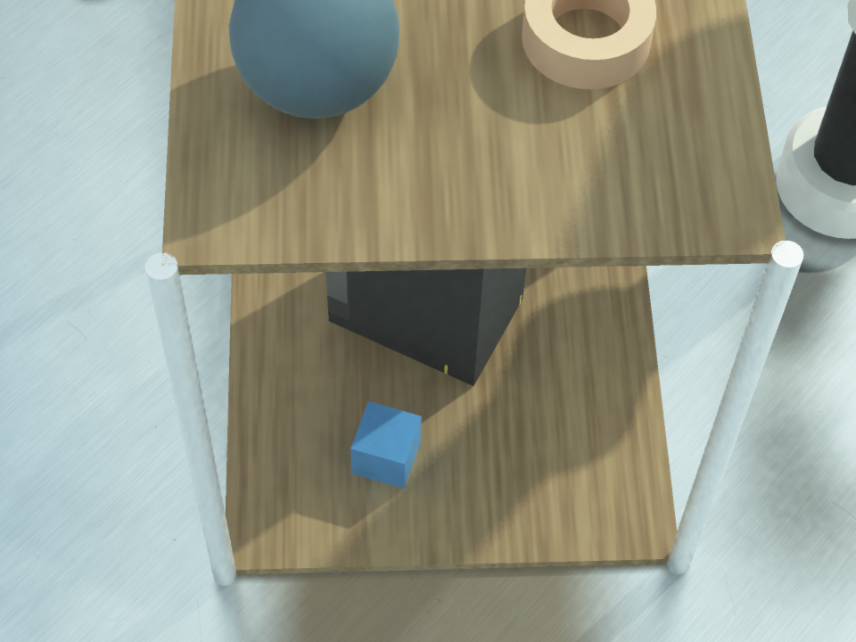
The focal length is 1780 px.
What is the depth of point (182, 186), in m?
0.70
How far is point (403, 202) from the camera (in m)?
0.70
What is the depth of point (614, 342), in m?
1.01
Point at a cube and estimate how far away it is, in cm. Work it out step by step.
Pixel: (386, 444)
Edges: (375, 480), (395, 410)
Size in pixels = √((395 - 375)² + (480 - 410)²) = 73 px
Physical size ≈ 4.0 cm
Distance from the camera = focal length · physical size / size in pixels = 1780 · 4.0 / 73 = 97.5 cm
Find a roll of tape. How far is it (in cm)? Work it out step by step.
Pixel: (584, 53)
Edges: (522, 44), (650, 44)
Size in pixels = 650 - 522 = 128 px
Physical size ≈ 5.2 cm
Distance from the camera = focal length · physical size / size in pixels = 1780 · 5.2 / 128 = 72.3 cm
